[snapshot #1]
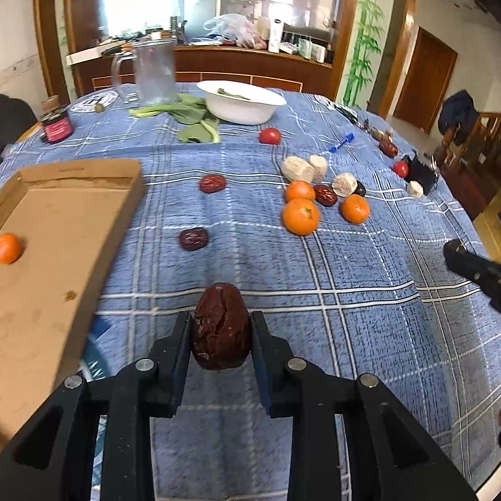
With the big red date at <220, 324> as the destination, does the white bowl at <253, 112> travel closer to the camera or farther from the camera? closer
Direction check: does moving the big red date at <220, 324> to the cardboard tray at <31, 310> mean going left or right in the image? left
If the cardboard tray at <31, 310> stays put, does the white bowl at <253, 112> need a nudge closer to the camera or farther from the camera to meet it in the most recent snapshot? closer
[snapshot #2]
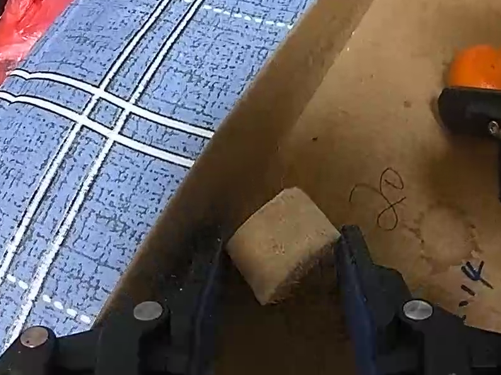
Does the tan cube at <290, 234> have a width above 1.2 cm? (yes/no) yes
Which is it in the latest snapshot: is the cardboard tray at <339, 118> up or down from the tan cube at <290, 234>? up
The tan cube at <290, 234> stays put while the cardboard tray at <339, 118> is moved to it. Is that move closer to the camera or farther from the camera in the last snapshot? closer
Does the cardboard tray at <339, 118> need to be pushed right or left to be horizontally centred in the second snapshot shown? left
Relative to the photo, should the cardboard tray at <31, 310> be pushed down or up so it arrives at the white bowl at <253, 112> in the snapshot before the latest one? up
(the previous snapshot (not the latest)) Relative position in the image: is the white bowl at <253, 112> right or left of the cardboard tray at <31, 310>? right
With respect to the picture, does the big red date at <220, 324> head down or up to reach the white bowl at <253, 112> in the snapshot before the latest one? up
